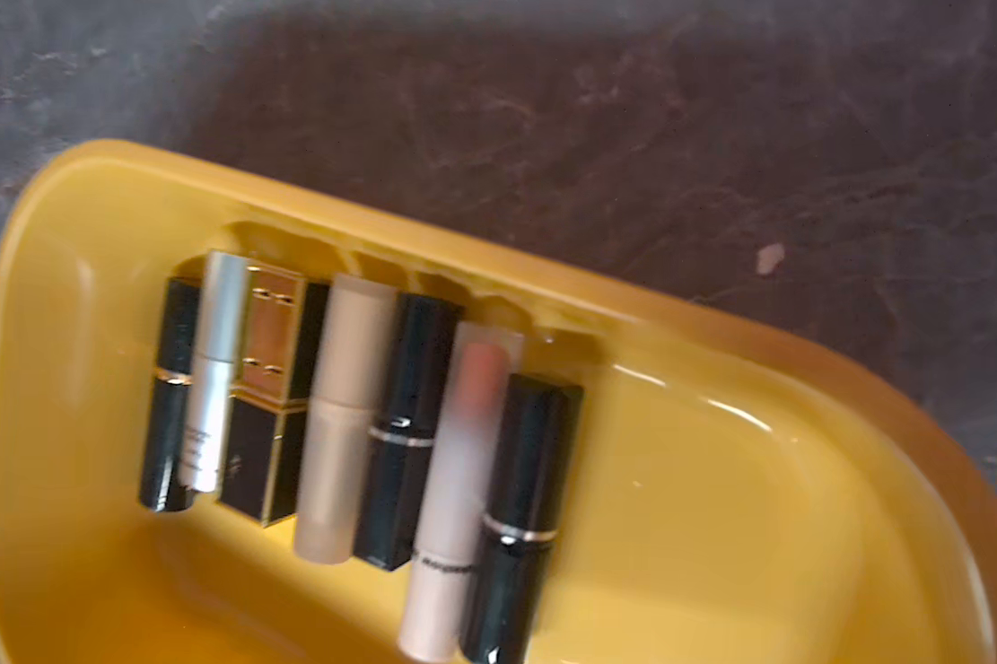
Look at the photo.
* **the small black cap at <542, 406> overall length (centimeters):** 3.6
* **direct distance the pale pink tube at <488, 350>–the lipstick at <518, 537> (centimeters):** 4.7
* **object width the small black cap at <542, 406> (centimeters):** 1.8
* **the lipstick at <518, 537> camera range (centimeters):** 16.0
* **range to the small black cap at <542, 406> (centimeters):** 15.4
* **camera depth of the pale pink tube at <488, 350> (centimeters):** 16.4
